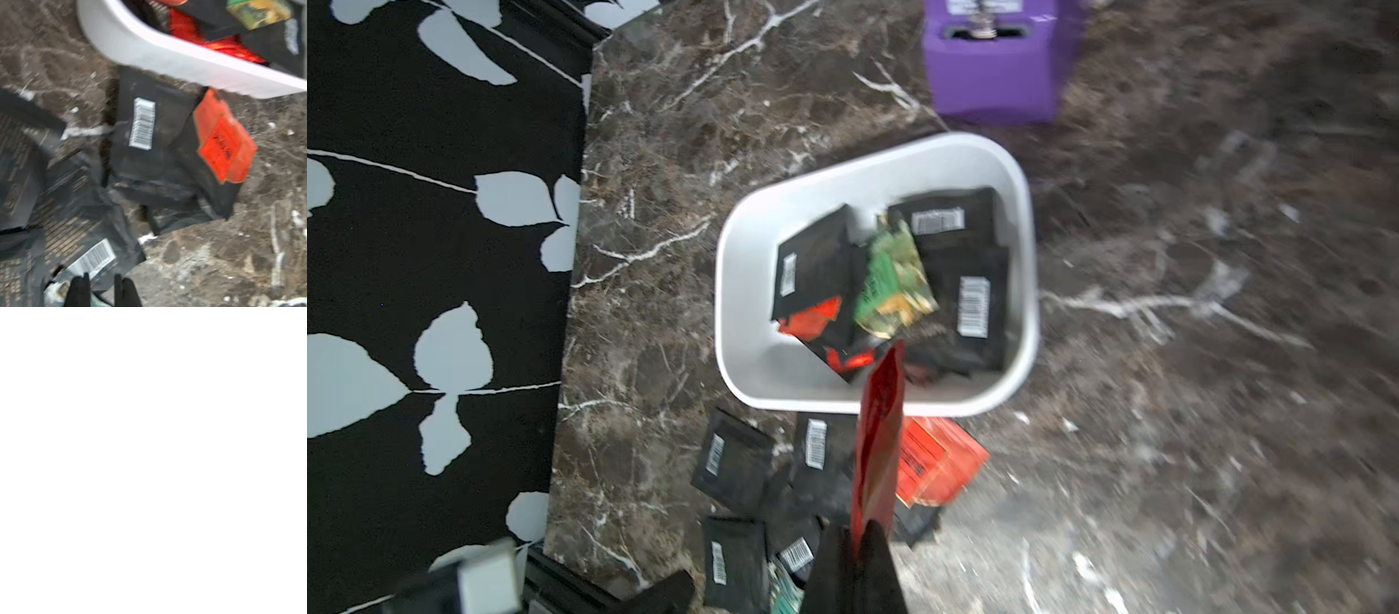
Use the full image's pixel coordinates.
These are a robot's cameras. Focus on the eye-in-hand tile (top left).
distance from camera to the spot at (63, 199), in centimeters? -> 17.9 centimeters
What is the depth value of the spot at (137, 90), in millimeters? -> 206 millimeters
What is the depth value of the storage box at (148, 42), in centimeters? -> 15.8 centimeters
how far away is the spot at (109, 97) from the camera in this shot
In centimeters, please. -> 20.8 centimeters
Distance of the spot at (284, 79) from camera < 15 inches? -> yes
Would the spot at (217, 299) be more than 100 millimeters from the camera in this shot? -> yes
